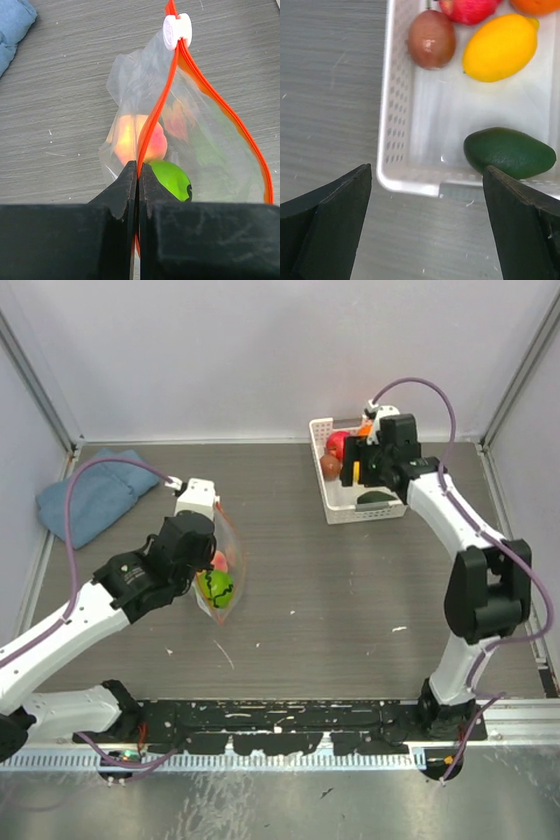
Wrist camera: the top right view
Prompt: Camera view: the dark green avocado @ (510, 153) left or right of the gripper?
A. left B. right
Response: B. right

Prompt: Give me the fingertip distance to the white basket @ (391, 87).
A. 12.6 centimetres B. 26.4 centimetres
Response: A. 12.6 centimetres

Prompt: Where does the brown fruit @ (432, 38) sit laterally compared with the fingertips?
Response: 0.5 centimetres to the right

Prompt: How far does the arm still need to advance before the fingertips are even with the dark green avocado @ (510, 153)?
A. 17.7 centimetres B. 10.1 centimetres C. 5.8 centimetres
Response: C. 5.8 centimetres

